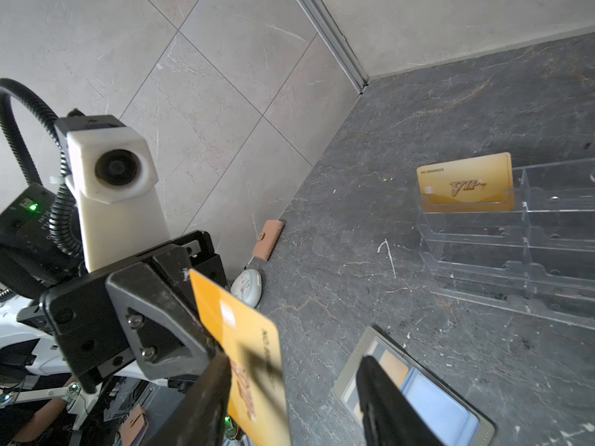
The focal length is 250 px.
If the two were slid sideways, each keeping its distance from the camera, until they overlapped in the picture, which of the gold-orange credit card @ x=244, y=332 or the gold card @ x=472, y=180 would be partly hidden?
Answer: The gold card.
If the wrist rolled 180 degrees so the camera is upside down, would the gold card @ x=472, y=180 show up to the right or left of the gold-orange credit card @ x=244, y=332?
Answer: Left.
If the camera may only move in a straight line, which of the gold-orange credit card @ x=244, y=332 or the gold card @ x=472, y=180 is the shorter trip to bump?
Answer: The gold-orange credit card.
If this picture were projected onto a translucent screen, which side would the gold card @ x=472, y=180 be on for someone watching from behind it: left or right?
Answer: Left.
